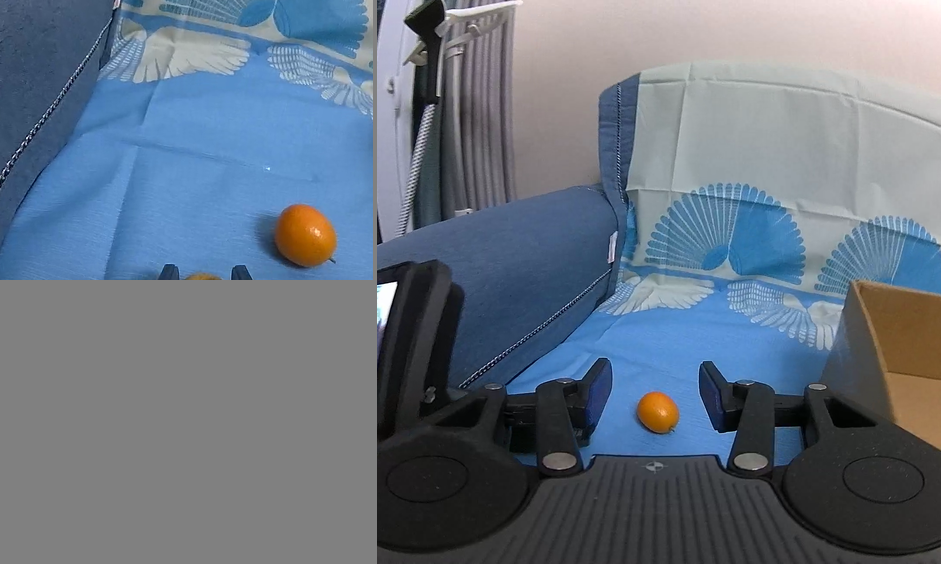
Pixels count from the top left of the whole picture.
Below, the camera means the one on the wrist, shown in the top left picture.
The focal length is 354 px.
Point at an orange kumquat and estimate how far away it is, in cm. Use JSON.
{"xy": [306, 234], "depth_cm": 20.1}
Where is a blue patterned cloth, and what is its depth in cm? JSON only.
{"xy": [217, 165], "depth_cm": 26.3}
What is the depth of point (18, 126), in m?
0.178
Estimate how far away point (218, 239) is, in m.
0.216
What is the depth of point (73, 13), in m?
0.227
